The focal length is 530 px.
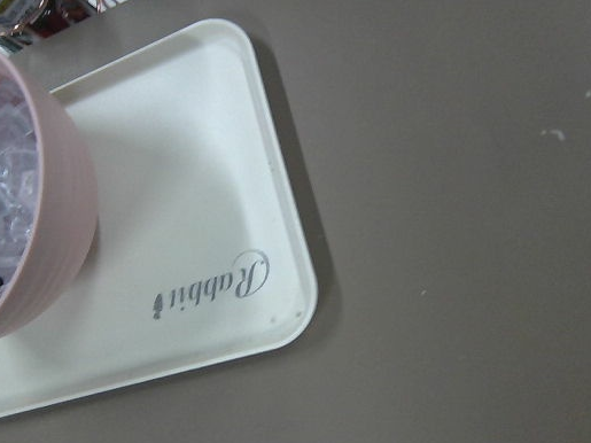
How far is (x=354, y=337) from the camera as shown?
30.5 centimetres

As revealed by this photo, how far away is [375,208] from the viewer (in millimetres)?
312

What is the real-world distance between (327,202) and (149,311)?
0.451 ft

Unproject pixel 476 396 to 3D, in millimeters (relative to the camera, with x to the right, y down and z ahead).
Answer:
(95, 92, 280)

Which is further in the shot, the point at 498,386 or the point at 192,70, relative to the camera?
the point at 192,70

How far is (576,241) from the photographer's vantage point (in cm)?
27.5

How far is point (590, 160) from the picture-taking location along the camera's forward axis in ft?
0.915

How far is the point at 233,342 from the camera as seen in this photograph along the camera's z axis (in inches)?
12.74

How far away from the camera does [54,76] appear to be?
402 mm

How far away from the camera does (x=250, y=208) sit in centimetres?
33.3

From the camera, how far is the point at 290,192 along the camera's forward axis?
322mm

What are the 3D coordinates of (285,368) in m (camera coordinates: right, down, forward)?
(-0.006, 0.088, 0.315)

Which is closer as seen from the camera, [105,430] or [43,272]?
[43,272]

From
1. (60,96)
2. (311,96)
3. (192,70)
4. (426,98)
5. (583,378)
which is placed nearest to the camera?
(583,378)

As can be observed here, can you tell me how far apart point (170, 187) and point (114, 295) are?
8.3 centimetres

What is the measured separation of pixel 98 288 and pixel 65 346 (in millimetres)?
47

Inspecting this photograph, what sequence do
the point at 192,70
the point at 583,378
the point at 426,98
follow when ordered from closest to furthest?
the point at 583,378, the point at 426,98, the point at 192,70

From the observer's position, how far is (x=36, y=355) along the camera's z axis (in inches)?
14.66

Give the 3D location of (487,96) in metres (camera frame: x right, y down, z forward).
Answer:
(0.106, -0.069, 0.301)

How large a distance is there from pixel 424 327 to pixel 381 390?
4.2 centimetres

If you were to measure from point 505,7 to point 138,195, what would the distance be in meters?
0.254

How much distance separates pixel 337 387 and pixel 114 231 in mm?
185

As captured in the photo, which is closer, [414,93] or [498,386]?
[498,386]
